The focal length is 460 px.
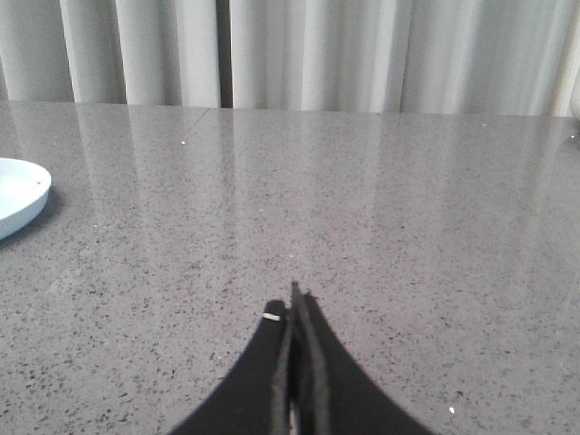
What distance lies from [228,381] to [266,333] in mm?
17

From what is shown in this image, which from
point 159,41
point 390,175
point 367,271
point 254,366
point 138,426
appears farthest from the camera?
point 159,41

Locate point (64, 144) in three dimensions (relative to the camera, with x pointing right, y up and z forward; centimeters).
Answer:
(-26.8, 8.8, 55.5)

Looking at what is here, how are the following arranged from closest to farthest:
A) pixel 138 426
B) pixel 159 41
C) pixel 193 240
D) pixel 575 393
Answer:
pixel 138 426 → pixel 575 393 → pixel 193 240 → pixel 159 41

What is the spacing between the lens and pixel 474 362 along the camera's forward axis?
0.787ft

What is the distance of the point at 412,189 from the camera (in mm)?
450

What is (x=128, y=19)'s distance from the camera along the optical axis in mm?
713

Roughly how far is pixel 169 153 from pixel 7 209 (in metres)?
0.189

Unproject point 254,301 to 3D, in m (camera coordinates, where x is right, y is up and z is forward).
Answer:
(-0.022, -0.050, 0.282)

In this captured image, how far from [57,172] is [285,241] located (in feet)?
0.876

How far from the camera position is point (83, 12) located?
2.339 ft

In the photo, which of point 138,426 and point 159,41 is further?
point 159,41

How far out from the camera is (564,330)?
0.870 ft

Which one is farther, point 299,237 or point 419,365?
point 299,237

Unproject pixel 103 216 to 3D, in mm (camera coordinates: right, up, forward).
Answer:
(-153, 1, 381)

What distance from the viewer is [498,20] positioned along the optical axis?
696 mm

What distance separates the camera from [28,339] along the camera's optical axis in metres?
0.247

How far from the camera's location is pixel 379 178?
0.477m

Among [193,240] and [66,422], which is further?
[193,240]

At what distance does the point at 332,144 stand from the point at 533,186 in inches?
8.97

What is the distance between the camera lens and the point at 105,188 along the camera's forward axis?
433 millimetres

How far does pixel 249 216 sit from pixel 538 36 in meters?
0.576

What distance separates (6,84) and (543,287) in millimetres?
810
